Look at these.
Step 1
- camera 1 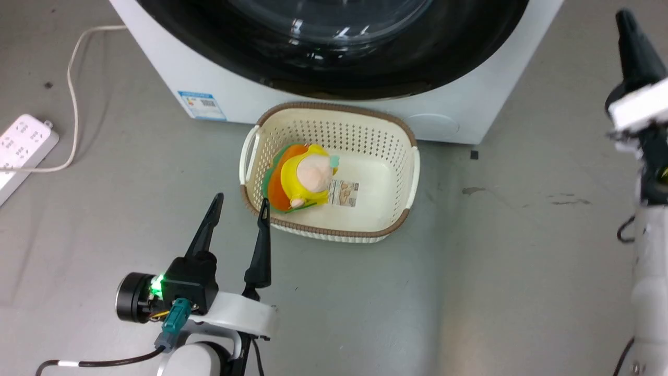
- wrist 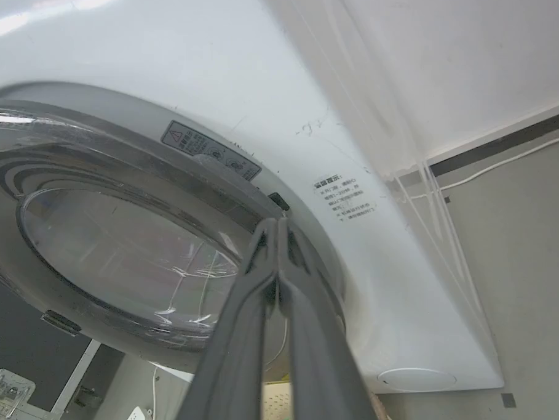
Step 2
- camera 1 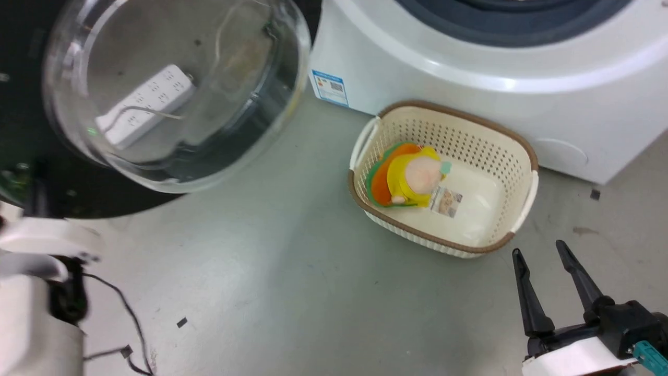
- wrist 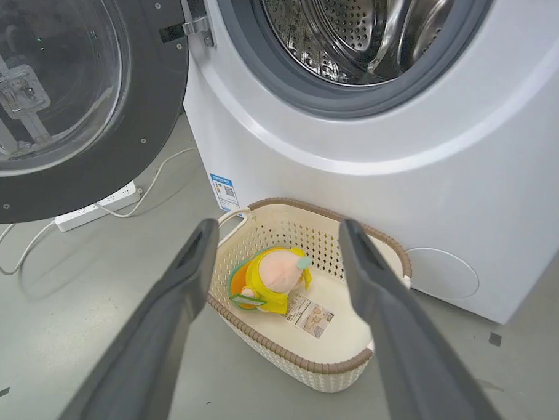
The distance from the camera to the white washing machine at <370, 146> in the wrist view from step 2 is 41.8 cm.
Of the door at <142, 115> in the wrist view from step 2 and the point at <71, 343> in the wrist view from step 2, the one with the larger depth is the point at <71, 343> in the wrist view from step 2.
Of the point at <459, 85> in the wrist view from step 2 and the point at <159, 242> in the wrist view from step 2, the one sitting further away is the point at <159, 242> in the wrist view from step 2.
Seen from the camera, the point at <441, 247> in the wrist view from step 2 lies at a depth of 43.5 cm.
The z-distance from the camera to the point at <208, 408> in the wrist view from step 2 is 45.2 cm.
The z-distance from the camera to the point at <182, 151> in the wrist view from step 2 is 111.2 cm.
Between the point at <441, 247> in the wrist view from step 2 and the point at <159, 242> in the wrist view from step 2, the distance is 62.0 cm.
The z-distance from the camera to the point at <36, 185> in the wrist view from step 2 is 41.6 cm.
